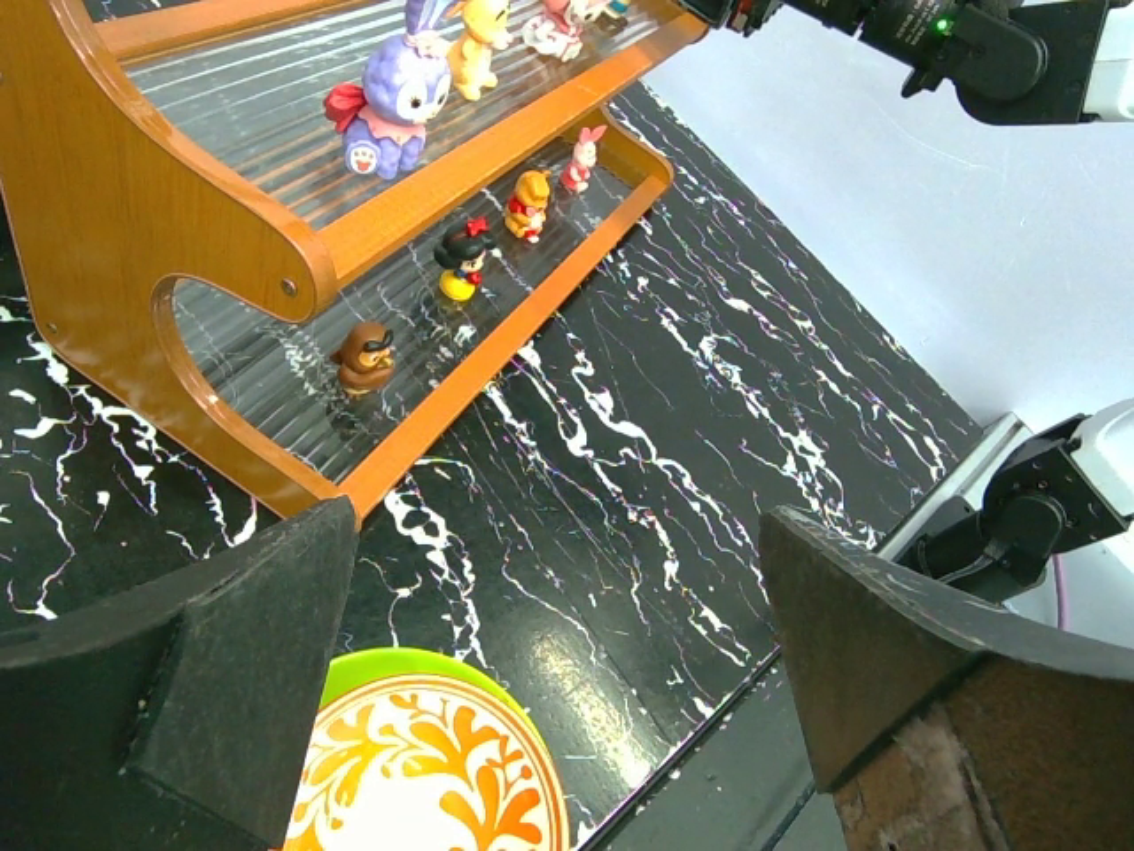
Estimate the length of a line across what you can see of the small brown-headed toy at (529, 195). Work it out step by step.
Actual span ≈ 5.0 cm
Endpoints: (520, 238), (535, 170)
Span in the image = √((535 − 520)² + (238 − 170)²) = 70 px
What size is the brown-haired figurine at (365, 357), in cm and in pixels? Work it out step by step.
Actual span ≈ 3.5 cm
Endpoints: (354, 328), (377, 389)
Span in the image = √((377 − 354)² + (389 − 328)²) = 65 px
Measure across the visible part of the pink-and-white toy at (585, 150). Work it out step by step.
Actual span ≈ 5.3 cm
Endpoints: (570, 191), (594, 128)
Span in the image = √((594 − 570)² + (191 − 128)²) = 67 px
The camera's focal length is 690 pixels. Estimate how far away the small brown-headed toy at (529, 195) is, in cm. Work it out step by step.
Distance from the camera = focal length × actual span ÷ span in the image = 690 × 5.0 ÷ 70 = 49.3 cm
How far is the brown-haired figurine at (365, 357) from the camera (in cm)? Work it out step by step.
Distance from the camera = focal length × actual span ÷ span in the image = 690 × 3.5 ÷ 65 = 37.2 cm
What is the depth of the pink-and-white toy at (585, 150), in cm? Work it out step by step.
Distance from the camera = focal length × actual span ÷ span in the image = 690 × 5.3 ÷ 67 = 54.6 cm
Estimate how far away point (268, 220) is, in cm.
22.2
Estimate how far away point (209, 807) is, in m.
0.09
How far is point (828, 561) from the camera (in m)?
0.11
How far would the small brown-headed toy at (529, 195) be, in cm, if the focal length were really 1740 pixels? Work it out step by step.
Distance from the camera = focal length × actual span ÷ span in the image = 1740 × 5.0 ÷ 70 = 124.3 cm
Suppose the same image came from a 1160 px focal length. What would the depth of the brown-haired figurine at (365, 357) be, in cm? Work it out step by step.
Distance from the camera = focal length × actual span ÷ span in the image = 1160 × 3.5 ÷ 65 = 62.5 cm
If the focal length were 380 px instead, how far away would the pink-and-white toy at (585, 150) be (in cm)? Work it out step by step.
Distance from the camera = focal length × actual span ÷ span in the image = 380 × 5.3 ÷ 67 = 30.1 cm
